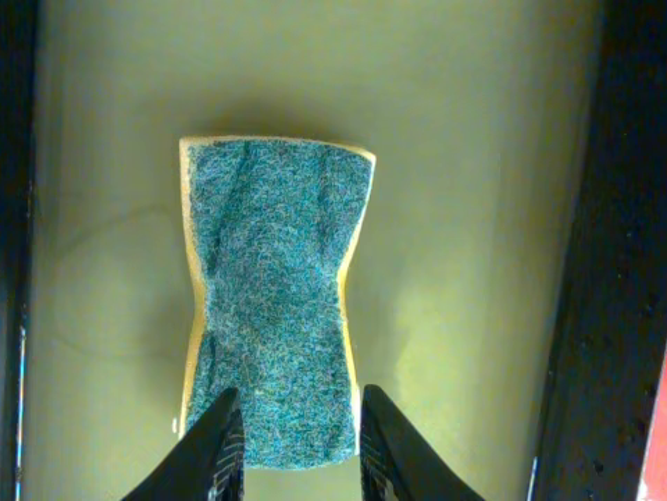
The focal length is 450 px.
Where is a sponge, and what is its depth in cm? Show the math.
Position in the image: (274, 189)
Opposite edges: (277, 138), (277, 468)
Size in the image = 468 - 138 = 330 px
Actual size ≈ 9.0 cm
Distance from the camera = focal length × actual size / size in the image = 450 × 9.0 / 330 = 12.3 cm
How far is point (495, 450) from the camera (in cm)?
16.1
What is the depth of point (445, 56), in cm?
14.4
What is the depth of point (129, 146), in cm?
13.9
